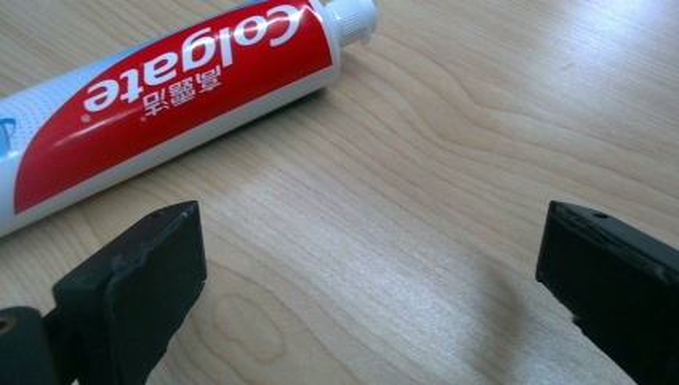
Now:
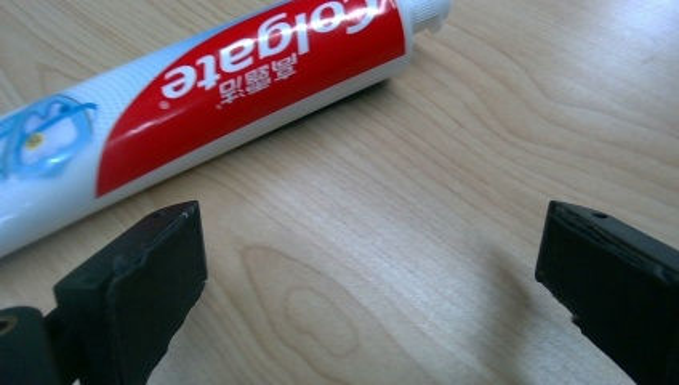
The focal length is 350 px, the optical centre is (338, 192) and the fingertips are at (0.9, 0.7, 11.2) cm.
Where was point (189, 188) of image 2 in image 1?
[123, 202]
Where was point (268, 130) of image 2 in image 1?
[201, 142]
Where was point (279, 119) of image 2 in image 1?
[210, 130]
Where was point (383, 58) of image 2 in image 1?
[310, 68]
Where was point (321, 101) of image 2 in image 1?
[251, 112]
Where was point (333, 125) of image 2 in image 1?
[269, 135]
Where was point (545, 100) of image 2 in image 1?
[473, 105]
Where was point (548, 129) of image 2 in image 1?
[476, 132]
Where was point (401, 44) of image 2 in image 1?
[327, 55]
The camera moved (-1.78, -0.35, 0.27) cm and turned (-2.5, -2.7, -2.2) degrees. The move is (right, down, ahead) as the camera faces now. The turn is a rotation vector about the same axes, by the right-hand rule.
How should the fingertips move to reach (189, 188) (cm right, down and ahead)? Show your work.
Same point in image 1: (123, 202)
Lens distortion: small
With the camera's turn undone = (123, 202) rotated by (2.5, 2.7, 2.2) degrees = (145, 179)
Shift in x = 145 - 189 = -44 px
Pixels from centre = 145 - 338 = -193 px
Depth = (focal length * move right - pixels from centre * move ahead) / shift = (350 * (-1.78) - (-193) * 0.27) / (-44) = (-623 - (-52.11)) / (-44) = -570.89 / (-44) = 13.0 cm
Right of the camera = (x - centre x) * depth / focal length = (189 - 338) * 13.0 / 350 = -5.5 cm
Down from the camera = (y - centre y) * depth / focal length = (188 - 192) * 13.0 / 350 = -0.1 cm
Offset = (right, down, depth) - fingertips = (-5.5, -0.1, 13.0) - (0.9, 0.7, 11.2) = (-6.4, -0.8, 1.8) cm
Between the fingers? no
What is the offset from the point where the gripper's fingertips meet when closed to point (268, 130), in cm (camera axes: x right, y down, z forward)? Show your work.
Same point in image 1: (201, 142)
Lens distortion: small
With the camera's turn undone = (201, 142) rotated by (2.5, 2.7, 2.2) degrees = (221, 122)
Shift in x = 221 - 268 = -47 px
Pixels from centre = 221 - 338 = -117 px
Depth = (focal length * move right - pixels from centre * move ahead) / shift = (350 * (-1.78) - (-117) * 0.27) / (-47) = (-623 - (-31.59)) / (-47) = -591.41 / (-47) = 12.6 cm
Right of the camera = (x - centre x) * depth / focal length = (268 - 338) * 12.6 / 350 = -2.5 cm
Down from the camera = (y - centre y) * depth / focal length = (130 - 192) * 12.6 / 350 = -2.2 cm
Offset = (right, down, depth) - fingertips = (-2.5, -2.2, 12.6) - (0.9, 0.7, 11.2) = (-3.4, -2.9, 1.4) cm
Between the fingers? no
